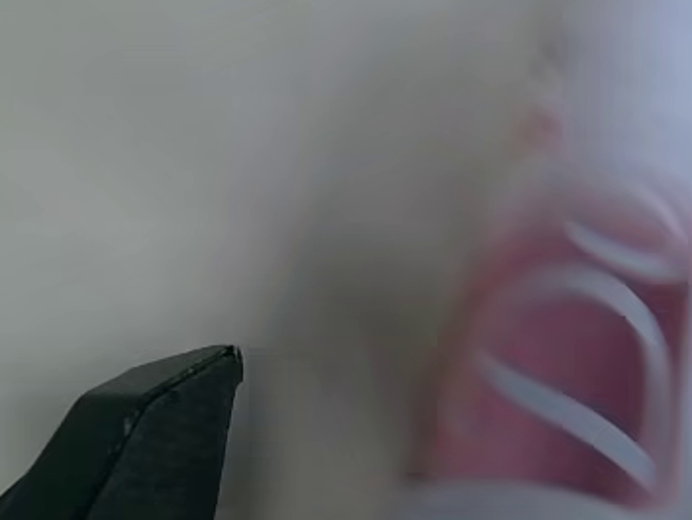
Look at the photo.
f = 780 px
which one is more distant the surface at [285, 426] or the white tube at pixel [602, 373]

The surface at [285, 426]

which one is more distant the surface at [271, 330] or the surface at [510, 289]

The surface at [271, 330]

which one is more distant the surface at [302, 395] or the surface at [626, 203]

The surface at [302, 395]

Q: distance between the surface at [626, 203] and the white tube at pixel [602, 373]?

24 millimeters

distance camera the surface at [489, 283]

82 millimeters

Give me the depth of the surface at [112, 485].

66 millimeters

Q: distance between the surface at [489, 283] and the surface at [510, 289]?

3 millimeters

